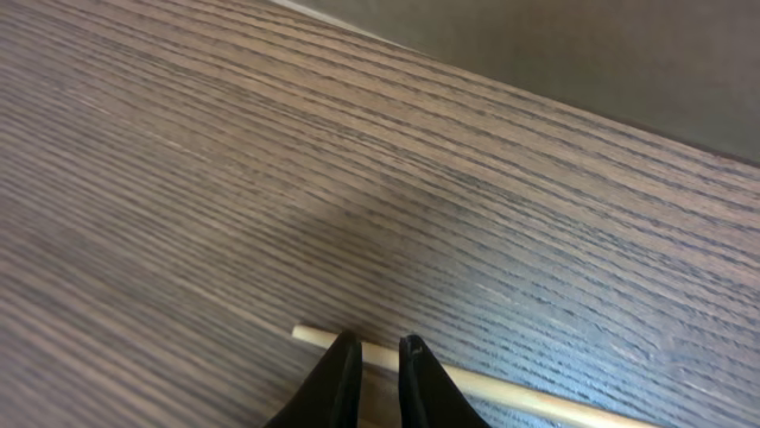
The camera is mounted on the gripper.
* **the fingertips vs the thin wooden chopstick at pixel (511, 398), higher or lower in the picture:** higher
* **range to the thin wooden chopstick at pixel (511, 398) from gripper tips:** 2.2 in
